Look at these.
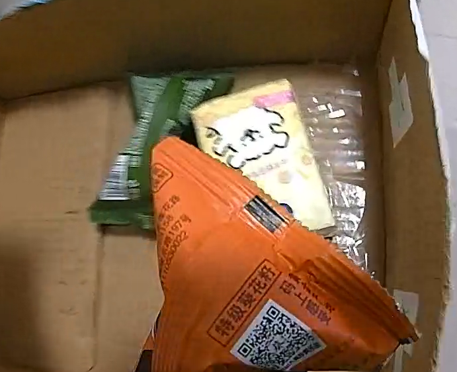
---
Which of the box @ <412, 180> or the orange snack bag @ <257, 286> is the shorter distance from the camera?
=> The orange snack bag.
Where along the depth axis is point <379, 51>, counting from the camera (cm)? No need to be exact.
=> 26cm.
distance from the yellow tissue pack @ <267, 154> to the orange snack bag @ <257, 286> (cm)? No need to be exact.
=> 16cm.
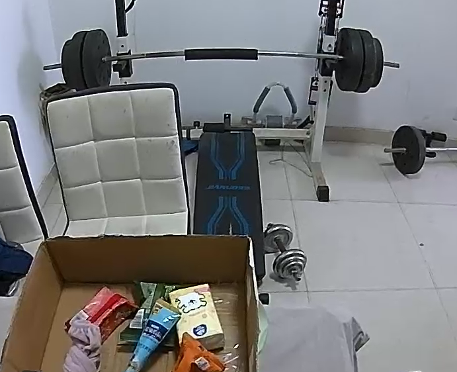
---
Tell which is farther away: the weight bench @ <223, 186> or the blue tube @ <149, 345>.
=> The weight bench.
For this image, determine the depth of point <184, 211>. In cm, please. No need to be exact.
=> 130cm.
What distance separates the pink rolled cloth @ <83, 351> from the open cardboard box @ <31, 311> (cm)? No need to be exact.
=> 11cm.
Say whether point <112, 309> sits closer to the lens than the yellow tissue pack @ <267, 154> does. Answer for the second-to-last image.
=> No.
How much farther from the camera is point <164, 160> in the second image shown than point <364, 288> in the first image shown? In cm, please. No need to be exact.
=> 113cm.
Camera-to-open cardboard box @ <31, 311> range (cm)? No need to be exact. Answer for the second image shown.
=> 54cm.
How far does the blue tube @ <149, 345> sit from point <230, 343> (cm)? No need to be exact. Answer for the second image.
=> 13cm.
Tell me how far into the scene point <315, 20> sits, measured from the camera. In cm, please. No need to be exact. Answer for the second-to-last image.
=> 24cm.
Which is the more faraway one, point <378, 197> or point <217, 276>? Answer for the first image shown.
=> Point <378, 197>.
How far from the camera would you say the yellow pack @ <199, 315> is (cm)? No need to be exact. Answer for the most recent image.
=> 57cm.
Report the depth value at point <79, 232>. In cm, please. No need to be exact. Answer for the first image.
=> 30cm.
